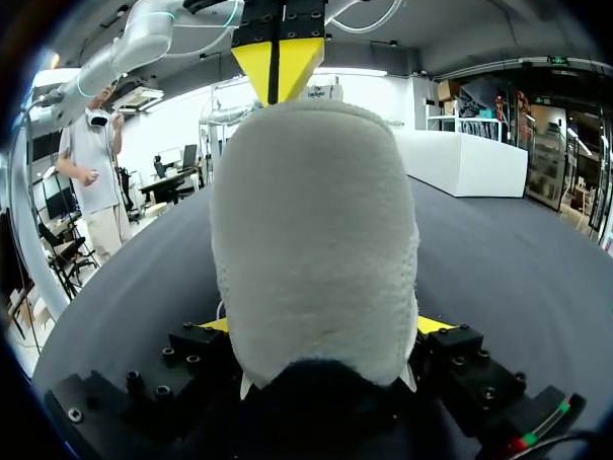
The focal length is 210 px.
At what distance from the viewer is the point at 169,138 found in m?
4.041

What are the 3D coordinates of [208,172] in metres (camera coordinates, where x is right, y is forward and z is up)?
(-1.048, 2.031, 0.606)

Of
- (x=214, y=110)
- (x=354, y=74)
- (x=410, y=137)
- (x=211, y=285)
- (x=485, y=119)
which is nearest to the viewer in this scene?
(x=211, y=285)

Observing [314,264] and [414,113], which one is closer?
[314,264]

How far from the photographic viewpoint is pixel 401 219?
0.184ft

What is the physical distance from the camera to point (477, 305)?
0.390ft

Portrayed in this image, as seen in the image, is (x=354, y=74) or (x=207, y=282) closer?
(x=207, y=282)

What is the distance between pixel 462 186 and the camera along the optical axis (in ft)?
1.182

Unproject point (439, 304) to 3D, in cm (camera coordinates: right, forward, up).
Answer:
(9.9, 13.1, -5.6)

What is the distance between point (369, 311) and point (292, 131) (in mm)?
54

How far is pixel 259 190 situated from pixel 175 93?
5.633 m

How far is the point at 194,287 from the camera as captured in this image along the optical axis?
7.07 inches

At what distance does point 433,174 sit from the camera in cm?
44.5

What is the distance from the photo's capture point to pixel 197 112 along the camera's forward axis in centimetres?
392.5

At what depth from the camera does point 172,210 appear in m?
0.461

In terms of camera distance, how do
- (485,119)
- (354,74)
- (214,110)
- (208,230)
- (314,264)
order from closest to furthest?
(314,264), (208,230), (214,110), (485,119), (354,74)

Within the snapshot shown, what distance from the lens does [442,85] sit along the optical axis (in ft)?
10.402

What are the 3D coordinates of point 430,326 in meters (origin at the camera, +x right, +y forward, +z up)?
(0.056, 0.078, -0.045)

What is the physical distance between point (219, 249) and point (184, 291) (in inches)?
6.00

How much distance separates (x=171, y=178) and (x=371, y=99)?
4.245m

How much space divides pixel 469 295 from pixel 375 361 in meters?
0.137

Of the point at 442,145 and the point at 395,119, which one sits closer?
the point at 442,145

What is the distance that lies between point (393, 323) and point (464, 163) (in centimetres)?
44.6
